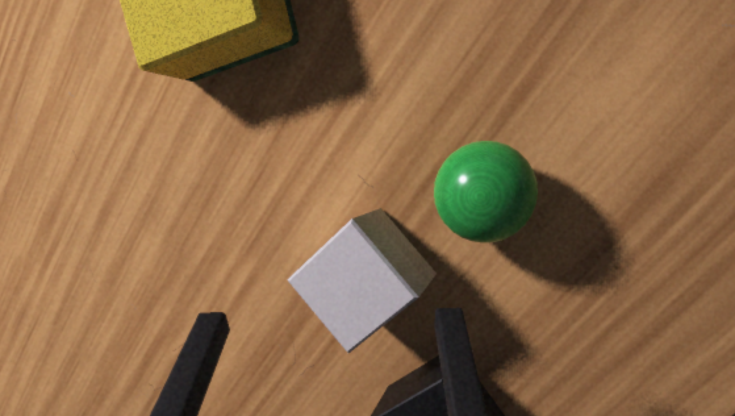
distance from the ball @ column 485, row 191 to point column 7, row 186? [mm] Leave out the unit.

317

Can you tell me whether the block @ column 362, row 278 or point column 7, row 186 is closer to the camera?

block @ column 362, row 278

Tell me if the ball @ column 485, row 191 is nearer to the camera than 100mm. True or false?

False

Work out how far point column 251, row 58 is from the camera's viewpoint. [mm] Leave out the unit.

239

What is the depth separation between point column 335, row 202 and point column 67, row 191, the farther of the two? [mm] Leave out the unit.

60

